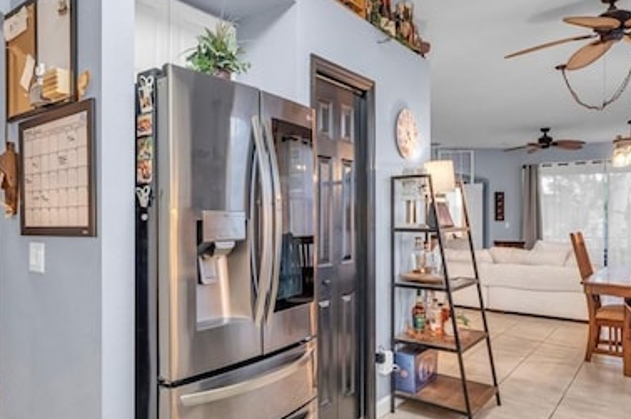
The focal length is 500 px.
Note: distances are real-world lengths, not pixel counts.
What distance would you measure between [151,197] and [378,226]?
1848 millimetres

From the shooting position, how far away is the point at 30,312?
1.82 meters

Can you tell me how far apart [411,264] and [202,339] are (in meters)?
2.21

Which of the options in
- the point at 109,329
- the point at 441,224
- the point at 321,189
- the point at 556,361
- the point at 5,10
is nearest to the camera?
the point at 109,329

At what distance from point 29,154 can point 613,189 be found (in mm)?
11095

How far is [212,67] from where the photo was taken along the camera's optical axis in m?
2.00

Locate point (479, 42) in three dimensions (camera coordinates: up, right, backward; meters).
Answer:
(1.45, 1.39, -4.64)

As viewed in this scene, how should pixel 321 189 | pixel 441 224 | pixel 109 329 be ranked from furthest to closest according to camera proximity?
pixel 441 224 > pixel 321 189 > pixel 109 329

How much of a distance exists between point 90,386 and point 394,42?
2895 mm

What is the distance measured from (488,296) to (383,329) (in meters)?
3.91

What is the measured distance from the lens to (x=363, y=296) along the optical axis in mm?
3158

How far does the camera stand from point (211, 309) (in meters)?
1.76

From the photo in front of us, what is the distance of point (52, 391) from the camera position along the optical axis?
1.72 metres

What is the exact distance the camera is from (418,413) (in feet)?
11.0

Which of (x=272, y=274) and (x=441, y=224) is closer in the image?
(x=272, y=274)

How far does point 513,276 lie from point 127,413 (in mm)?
5777

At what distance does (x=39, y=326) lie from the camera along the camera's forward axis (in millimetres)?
1784

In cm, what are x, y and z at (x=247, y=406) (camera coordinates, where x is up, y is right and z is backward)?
(-75, -26, -186)

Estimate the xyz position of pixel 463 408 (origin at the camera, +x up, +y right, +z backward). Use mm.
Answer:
(-1200, 862, -3153)

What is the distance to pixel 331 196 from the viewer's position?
9.47 ft

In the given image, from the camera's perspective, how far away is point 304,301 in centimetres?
224

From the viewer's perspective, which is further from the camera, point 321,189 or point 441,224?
point 441,224
